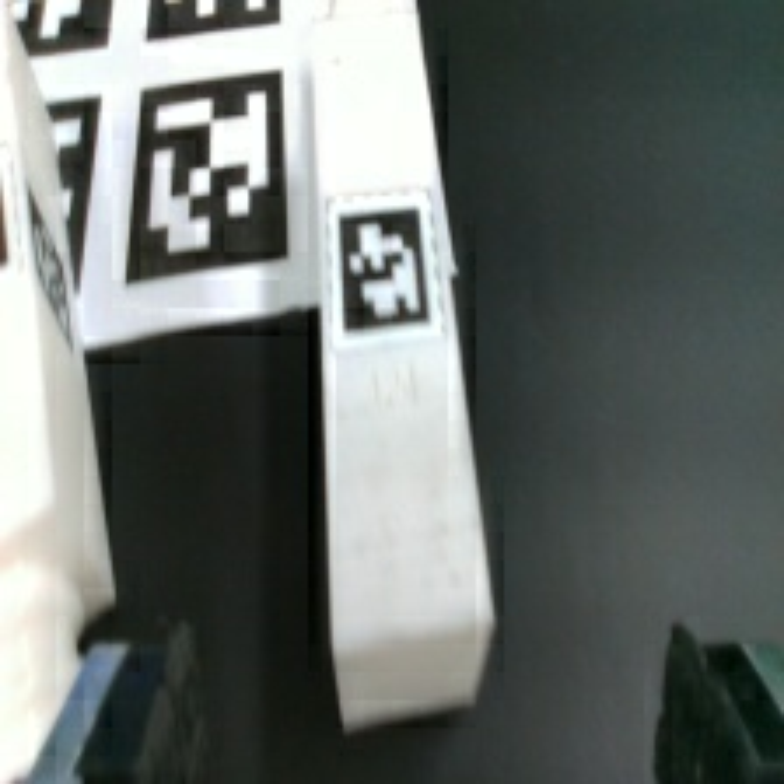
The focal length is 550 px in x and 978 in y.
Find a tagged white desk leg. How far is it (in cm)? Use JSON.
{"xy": [411, 582], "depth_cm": 10.3}
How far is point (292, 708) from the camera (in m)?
0.126
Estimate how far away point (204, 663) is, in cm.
12.9
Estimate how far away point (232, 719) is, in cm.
12.5
